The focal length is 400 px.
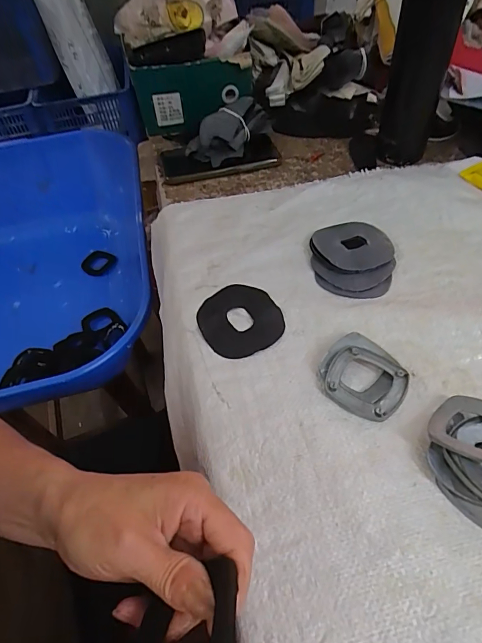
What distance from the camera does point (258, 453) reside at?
30.4 centimetres

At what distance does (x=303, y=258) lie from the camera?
438 mm

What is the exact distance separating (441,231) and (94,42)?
1687mm

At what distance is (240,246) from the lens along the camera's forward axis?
452 millimetres

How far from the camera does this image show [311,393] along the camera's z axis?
0.334m

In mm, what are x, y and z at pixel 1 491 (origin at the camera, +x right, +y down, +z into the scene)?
(-147, 104, 244)

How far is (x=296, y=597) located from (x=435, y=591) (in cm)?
8.6

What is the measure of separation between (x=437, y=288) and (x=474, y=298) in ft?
0.112

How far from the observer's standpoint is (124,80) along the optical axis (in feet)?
5.261

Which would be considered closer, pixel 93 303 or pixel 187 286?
pixel 187 286

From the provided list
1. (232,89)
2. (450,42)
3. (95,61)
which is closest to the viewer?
(450,42)

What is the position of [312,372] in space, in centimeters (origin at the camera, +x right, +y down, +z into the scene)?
(6.2, 4.4, 34.5)

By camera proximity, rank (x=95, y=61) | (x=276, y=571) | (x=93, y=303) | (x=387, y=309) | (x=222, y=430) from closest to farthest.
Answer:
(x=276, y=571) → (x=222, y=430) → (x=387, y=309) → (x=93, y=303) → (x=95, y=61)

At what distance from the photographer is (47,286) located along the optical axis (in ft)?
2.631

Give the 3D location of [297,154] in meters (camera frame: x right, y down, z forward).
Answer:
(0.082, -0.242, 0.579)

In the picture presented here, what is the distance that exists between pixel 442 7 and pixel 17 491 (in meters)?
0.611

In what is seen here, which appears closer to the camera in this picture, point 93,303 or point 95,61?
point 93,303

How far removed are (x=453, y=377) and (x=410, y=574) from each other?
0.160 metres

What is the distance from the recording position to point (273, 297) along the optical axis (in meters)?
0.402

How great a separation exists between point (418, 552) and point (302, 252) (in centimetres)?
29.6

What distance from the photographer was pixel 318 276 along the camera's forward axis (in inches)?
16.38

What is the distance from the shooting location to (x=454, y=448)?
0.902 ft

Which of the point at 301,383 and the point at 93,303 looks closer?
the point at 301,383
